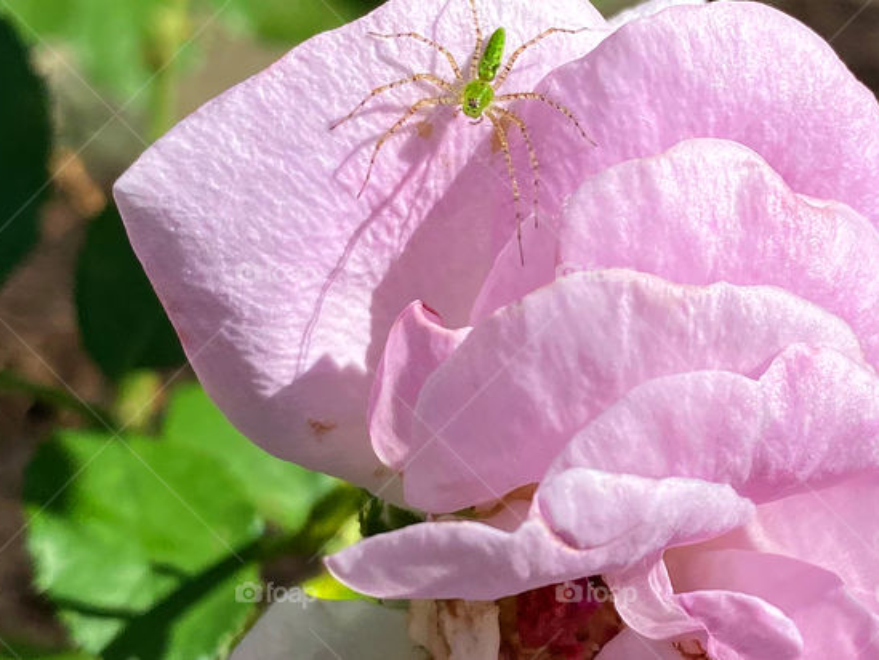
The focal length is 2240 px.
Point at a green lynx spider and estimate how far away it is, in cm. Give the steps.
Position in the image: (474, 96)
Edges: (375, 87), (596, 144)
Span in pixels = sqrt((596 - 375)^2 + (144 - 87)^2) = 228 px
Actual span: about 2.7 cm
Depth = focal length * actual span / span in pixels = 2240 * 2.7 / 228 = 26.5 cm
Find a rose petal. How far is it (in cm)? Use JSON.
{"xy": [313, 229], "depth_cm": 26.8}
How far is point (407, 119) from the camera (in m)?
0.271
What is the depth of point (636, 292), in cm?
25.3
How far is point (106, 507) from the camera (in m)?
0.360
